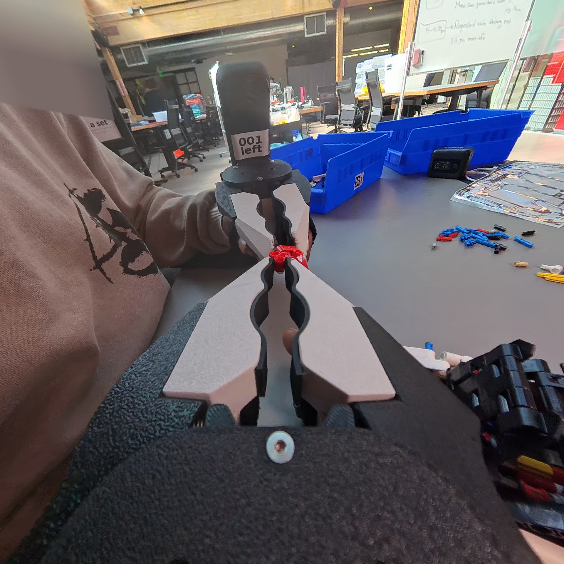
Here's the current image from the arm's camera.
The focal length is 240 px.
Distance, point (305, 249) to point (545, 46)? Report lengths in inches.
about 231.4in
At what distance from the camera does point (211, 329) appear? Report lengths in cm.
about 8.3cm
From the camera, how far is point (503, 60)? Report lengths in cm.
about 217.4cm
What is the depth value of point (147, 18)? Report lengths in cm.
about 493.7cm
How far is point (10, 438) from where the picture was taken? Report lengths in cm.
about 15.5cm
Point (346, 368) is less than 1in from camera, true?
no
